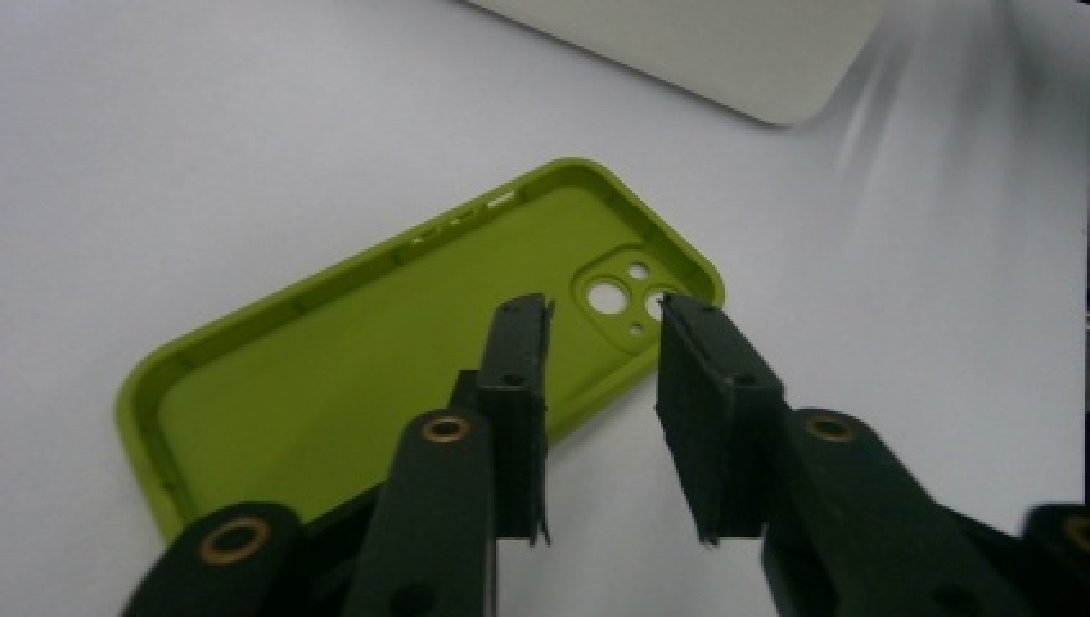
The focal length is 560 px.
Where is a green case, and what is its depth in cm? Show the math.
Location: (266, 404)
Edge pixels: (146, 493), (681, 240)
Apparent size = sqrt((681 - 146)**2 + (493 - 240)**2) = 592 px
Real size ~ 15.8 cm
Distance from the camera = focal length * real size / apparent size = 560 * 15.8 / 592 = 14.9 cm
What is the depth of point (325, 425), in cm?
14.4
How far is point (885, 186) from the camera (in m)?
0.215
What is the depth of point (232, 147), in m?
0.196
